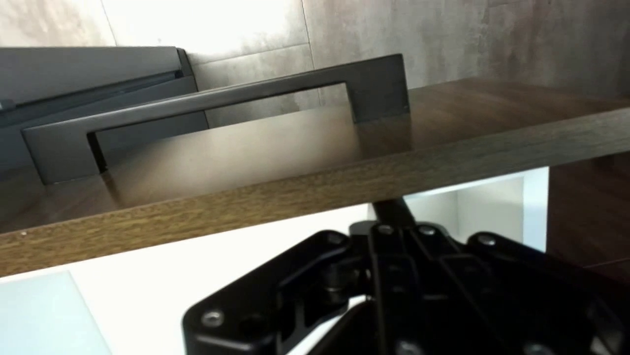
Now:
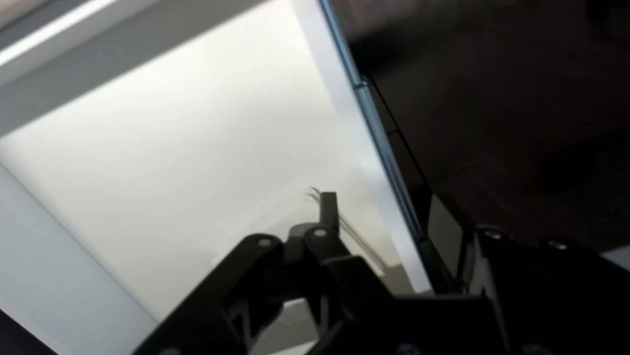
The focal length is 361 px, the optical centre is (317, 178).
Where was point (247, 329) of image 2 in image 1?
on the gripper
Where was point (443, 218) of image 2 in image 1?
on the gripper
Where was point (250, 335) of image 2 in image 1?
on the gripper
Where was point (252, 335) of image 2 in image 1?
on the gripper
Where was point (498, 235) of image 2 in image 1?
on the gripper
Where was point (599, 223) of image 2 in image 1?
out of view
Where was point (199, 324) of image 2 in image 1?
on the gripper
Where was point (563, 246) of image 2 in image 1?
on the gripper
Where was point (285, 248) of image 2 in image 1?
on the gripper
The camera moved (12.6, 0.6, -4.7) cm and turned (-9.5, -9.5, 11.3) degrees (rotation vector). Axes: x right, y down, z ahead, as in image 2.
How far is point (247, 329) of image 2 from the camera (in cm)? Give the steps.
In image 1: it moves with the camera, so can't triangulate
Depth ≈ 10.1 cm
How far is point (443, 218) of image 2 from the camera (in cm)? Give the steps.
In image 1: it moves with the camera, so can't triangulate
Depth ≈ 15.5 cm
